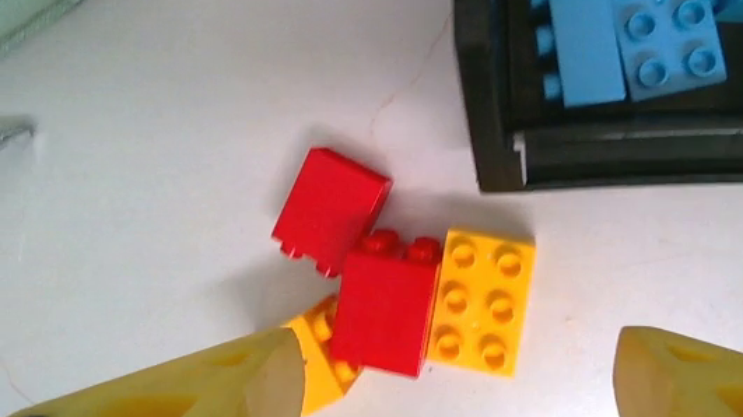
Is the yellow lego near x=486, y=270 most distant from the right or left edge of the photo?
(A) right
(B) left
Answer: (B) left
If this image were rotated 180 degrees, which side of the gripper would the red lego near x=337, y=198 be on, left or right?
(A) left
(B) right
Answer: (B) right
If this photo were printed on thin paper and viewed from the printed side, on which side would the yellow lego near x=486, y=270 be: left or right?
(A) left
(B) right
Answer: (B) right
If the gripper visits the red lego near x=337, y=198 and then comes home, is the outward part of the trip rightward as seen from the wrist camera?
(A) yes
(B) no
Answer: (B) no
